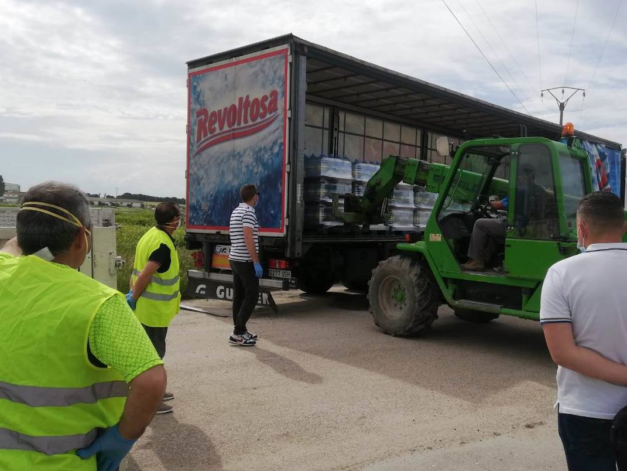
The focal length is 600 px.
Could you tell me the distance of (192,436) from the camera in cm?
435

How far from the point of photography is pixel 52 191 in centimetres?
183

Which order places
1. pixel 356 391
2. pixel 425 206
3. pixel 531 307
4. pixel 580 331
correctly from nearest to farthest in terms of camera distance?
1. pixel 580 331
2. pixel 356 391
3. pixel 531 307
4. pixel 425 206

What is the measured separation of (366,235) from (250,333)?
3194 mm

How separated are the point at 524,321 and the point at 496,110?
184 inches

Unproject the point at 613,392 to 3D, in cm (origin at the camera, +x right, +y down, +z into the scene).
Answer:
(113, 59, 221)

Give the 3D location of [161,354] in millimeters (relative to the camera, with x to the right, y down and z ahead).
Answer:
(-1263, 996, 5108)

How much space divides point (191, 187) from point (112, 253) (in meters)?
6.87

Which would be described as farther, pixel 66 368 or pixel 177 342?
pixel 177 342

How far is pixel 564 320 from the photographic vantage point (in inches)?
89.0

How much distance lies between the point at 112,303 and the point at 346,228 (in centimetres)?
789

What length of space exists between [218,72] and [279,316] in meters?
3.78

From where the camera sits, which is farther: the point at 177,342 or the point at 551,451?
the point at 177,342

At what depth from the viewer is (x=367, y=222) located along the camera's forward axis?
9.53 m

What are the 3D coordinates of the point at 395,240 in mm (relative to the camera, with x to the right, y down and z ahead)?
(1423, 86, 10400)

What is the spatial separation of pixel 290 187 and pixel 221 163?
4.97 feet

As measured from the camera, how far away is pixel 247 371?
598 cm

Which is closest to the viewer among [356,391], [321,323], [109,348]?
[109,348]

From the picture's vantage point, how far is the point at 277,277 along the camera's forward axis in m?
8.91

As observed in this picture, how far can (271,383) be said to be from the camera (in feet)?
18.3

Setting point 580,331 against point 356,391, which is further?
point 356,391

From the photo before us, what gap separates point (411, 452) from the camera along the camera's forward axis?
4009mm

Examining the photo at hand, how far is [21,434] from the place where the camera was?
1681 mm
